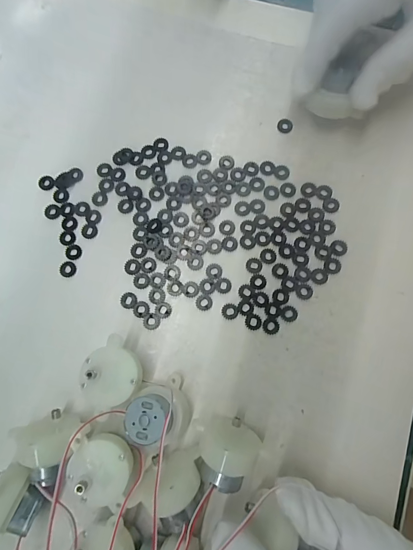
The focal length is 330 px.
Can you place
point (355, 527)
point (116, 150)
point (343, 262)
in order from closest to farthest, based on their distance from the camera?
point (355, 527)
point (343, 262)
point (116, 150)

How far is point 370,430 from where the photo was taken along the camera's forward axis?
197 millimetres

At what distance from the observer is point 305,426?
0.197m

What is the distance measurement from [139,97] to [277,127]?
0.106 meters

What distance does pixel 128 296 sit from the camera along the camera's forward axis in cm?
21.6

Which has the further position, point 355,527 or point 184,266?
point 184,266

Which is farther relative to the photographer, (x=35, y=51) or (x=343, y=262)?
(x=35, y=51)

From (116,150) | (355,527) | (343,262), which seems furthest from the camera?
(116,150)

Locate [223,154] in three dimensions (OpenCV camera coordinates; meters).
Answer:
(0.012, -0.085, 0.235)

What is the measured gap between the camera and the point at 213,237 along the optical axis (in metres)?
0.223

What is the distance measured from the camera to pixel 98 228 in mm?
226

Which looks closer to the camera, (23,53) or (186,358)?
(186,358)

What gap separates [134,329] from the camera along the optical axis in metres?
0.211

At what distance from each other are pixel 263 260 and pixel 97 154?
0.139 metres

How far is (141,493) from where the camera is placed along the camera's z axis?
0.171 metres

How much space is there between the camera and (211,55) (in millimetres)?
256

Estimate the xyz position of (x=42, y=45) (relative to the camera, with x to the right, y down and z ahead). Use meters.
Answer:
(-0.126, -0.177, 0.255)

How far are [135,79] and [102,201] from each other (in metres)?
0.102

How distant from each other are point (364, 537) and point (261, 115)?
0.258 metres

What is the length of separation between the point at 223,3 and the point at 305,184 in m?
0.167

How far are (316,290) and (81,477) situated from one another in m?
0.170

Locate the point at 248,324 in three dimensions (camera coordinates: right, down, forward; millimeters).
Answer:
(27, 31, 210)

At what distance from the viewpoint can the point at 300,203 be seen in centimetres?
22.6
